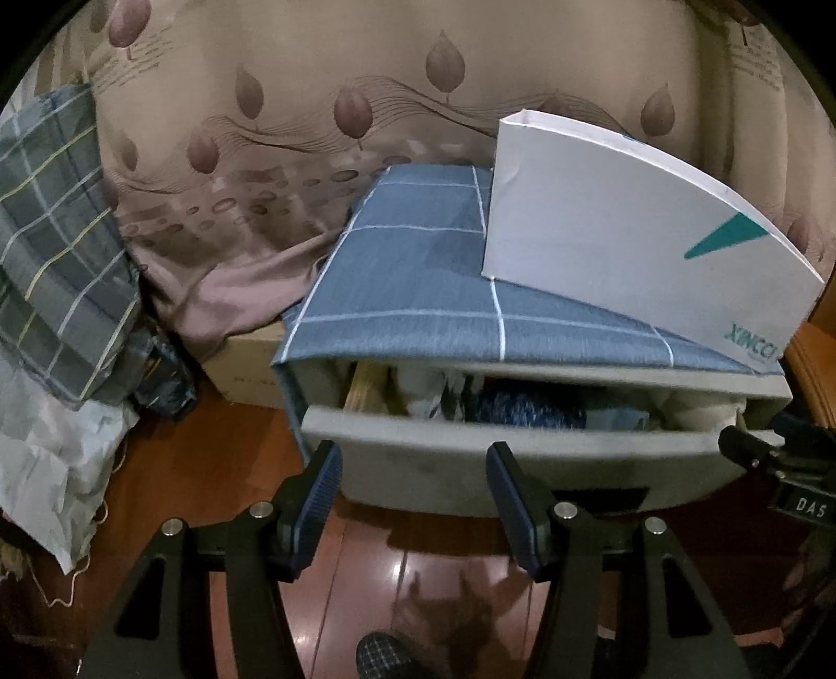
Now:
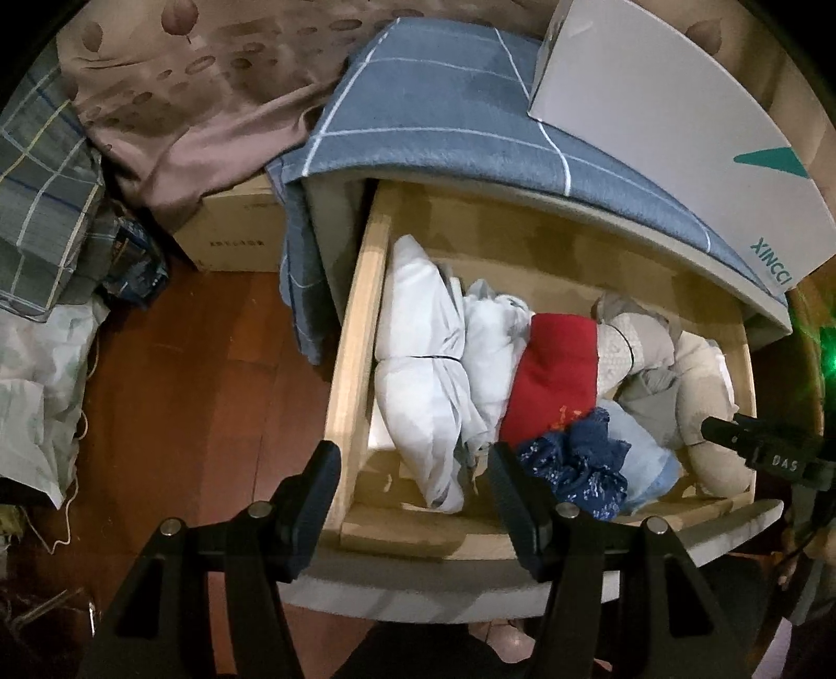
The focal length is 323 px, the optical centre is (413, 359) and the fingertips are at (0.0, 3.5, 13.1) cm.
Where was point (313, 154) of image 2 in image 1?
[290, 341]
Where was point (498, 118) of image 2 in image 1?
[450, 286]
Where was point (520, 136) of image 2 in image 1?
[463, 305]
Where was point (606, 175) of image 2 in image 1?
[546, 326]
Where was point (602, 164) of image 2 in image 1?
[548, 312]
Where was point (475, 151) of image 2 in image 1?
[415, 334]
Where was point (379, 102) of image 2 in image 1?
[348, 282]
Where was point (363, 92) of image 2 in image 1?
[338, 270]
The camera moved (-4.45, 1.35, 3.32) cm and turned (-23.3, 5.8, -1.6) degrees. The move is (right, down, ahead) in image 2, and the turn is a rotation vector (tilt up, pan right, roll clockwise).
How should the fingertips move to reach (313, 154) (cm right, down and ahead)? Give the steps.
Same point in image 1: (290, 341)
Lens distortion: too large to triangulate
Estimated depth ≈ 12.9 cm
Right of the camera ≈ -4.9 cm
Down from the camera ≈ -10.0 cm
From the fingertips = (right, down, depth) - fingertips = (-4.9, -10.0, 12.9) - (0.0, 3.5, 13.1) = (-4.9, -13.5, -0.2) cm
Between the fingers? no
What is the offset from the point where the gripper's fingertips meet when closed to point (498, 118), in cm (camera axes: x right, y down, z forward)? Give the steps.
Same point in image 1: (450, 286)
Lens distortion: too large to triangulate
Estimated depth ≈ 14.9 cm
Right of the camera ≈ 5.2 cm
Down from the camera ≈ -14.5 cm
From the fingertips = (right, down, depth) - fingertips = (5.2, -14.5, 14.9) - (0.0, 3.5, 13.1) = (5.2, -18.0, 1.8) cm
Between the fingers? no
